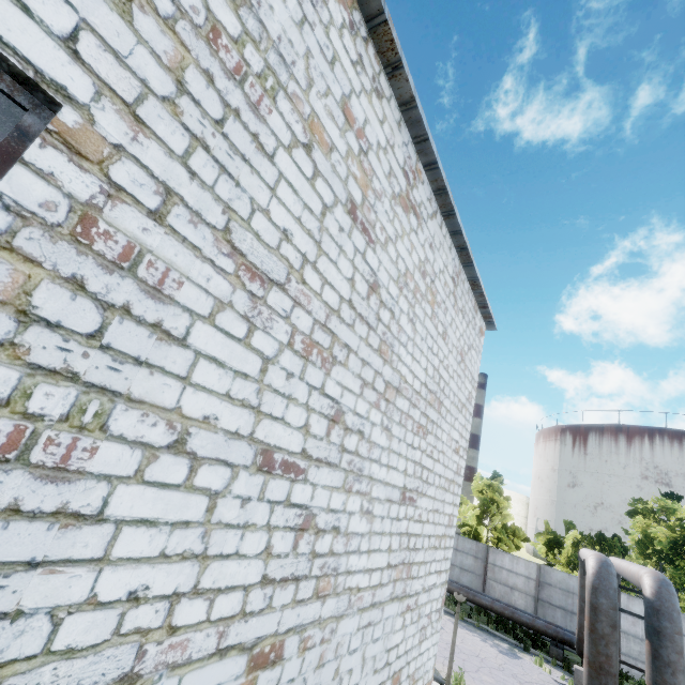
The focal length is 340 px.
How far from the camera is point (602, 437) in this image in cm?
7431

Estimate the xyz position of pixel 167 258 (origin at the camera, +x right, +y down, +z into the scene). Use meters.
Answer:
(-1.31, -0.63, 2.56)

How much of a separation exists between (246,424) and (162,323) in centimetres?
122

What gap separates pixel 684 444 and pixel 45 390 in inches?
3677

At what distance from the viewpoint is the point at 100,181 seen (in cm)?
219

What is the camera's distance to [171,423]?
8.63 feet

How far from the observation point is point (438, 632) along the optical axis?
820 centimetres

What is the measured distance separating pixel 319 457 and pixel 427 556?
504cm

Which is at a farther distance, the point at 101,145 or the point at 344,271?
the point at 344,271

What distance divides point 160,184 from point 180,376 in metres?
1.43

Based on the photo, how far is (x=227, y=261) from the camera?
9.82 ft

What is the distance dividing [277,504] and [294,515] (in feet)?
1.17

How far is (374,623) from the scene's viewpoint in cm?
548

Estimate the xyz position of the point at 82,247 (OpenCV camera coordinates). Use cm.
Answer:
(-161, -59, 213)

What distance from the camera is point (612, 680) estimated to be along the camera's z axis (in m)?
7.02

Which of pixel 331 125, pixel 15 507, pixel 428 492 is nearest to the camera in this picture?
pixel 15 507

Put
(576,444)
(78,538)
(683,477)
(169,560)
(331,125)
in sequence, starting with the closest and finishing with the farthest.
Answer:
1. (78,538)
2. (169,560)
3. (331,125)
4. (683,477)
5. (576,444)

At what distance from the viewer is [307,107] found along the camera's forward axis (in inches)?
148

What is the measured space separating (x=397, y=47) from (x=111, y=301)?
17.0 feet

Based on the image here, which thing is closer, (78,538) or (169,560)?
(78,538)

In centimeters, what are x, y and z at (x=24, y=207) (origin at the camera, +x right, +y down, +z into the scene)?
(-176, -75, 190)

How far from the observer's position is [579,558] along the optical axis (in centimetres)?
1652

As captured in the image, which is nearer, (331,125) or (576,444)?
(331,125)
